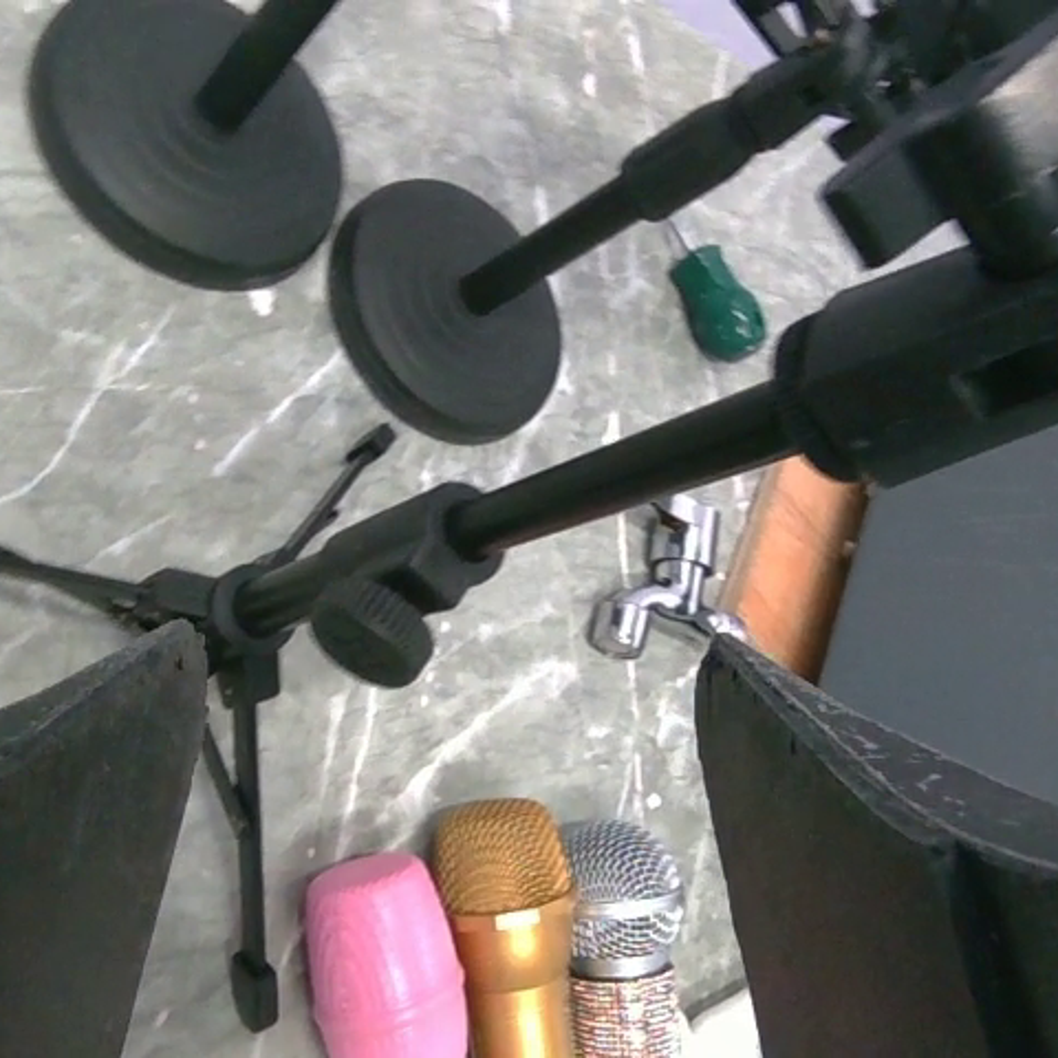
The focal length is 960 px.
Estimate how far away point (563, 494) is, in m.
0.144
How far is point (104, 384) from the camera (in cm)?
29.6
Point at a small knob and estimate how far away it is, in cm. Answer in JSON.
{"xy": [371, 633], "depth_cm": 15.9}
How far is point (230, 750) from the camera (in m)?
0.294
